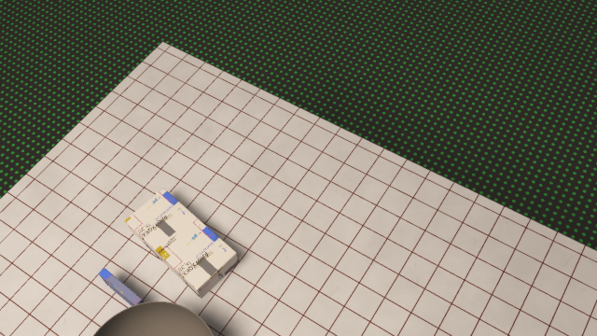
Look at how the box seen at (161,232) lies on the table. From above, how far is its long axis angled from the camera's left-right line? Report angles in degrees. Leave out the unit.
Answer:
43
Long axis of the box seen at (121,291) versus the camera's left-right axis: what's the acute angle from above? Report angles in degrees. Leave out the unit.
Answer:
38
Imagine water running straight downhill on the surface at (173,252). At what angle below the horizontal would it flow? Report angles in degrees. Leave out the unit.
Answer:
0
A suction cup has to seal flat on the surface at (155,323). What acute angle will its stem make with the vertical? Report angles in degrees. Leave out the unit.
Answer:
54
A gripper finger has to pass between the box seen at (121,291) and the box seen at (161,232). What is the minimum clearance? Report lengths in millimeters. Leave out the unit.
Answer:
52
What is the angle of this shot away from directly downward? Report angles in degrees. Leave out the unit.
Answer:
33
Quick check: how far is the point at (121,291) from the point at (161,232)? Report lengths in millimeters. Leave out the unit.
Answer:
88
